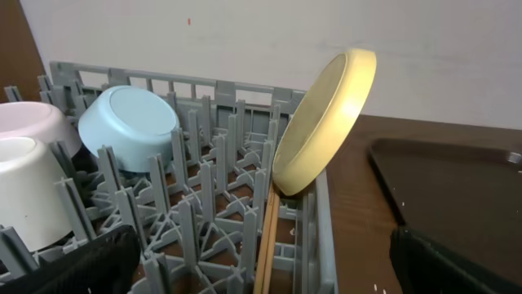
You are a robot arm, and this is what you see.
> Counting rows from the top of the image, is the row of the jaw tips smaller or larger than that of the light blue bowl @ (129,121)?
larger
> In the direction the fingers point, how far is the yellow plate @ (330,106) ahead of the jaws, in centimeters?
15.1 cm
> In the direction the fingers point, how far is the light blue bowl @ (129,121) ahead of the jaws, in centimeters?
21.5 cm
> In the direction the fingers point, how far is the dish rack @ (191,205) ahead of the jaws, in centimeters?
9.9 cm
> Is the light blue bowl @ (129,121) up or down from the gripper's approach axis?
down
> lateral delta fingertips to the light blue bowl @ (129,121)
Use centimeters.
15.4 cm left
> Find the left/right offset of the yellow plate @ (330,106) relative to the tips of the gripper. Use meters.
0.059 m right
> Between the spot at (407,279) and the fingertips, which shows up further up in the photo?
the fingertips
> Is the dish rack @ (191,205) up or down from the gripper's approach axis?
down
